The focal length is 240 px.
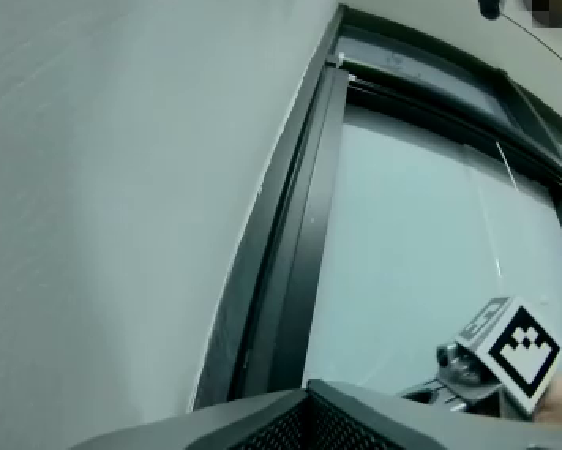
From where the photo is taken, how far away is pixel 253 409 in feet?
0.243

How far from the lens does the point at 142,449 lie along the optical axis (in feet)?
0.153

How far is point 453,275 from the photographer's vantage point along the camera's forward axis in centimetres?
35.7

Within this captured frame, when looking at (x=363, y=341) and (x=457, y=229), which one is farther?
(x=457, y=229)

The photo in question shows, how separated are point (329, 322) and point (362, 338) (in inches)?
2.12

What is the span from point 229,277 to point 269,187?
0.125 meters

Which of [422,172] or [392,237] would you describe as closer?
[392,237]

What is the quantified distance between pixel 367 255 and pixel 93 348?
0.383 meters

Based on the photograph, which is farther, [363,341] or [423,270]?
[423,270]

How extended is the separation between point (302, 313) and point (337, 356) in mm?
111

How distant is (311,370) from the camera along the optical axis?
0.271 meters

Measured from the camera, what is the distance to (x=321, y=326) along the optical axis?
0.305m

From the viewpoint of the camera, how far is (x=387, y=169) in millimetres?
480

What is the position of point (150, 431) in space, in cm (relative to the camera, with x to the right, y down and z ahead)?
(-4.6, 6.5, 5.6)

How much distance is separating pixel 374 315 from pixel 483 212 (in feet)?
1.295

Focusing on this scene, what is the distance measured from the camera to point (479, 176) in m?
0.509

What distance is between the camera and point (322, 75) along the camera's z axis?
20.07 inches

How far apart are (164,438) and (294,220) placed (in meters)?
0.261

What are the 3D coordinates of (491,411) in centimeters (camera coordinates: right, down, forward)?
(15.0, 12.7, 9.7)

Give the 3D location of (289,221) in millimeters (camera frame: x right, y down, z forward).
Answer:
(11, -4, 297)

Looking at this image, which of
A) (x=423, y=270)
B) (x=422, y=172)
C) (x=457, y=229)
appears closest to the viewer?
(x=423, y=270)

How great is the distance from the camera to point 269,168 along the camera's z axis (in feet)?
1.054

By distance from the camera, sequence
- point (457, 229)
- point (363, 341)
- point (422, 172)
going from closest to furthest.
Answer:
point (363, 341) → point (457, 229) → point (422, 172)
